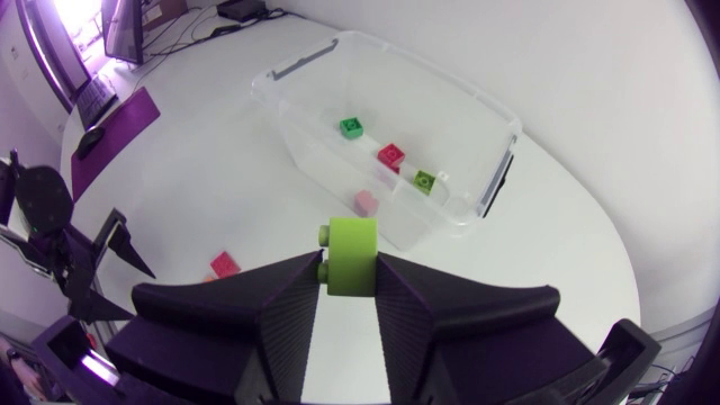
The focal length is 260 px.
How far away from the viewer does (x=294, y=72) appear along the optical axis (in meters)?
0.307

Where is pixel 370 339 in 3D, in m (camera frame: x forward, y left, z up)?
(0.288, -0.027, -0.192)

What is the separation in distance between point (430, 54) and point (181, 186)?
625mm

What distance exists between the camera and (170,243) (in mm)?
338

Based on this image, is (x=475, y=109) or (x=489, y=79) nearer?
(x=475, y=109)

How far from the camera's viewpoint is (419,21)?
1.664 feet

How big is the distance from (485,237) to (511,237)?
54 millimetres

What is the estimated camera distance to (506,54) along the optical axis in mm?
412

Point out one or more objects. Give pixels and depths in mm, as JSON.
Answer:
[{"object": "lime-green brick", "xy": [350, 257], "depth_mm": 100}]

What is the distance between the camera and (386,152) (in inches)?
16.37

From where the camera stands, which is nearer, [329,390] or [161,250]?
[329,390]

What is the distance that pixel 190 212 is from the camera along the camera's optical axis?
1.206ft

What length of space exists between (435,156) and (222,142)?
1.264 feet

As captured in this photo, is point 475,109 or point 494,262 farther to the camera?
point 494,262

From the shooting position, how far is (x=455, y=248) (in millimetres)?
353

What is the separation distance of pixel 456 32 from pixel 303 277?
60.1 cm

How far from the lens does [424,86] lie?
313 millimetres

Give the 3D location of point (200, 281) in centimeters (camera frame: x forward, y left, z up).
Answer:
(31.3, 21.9, -13.6)
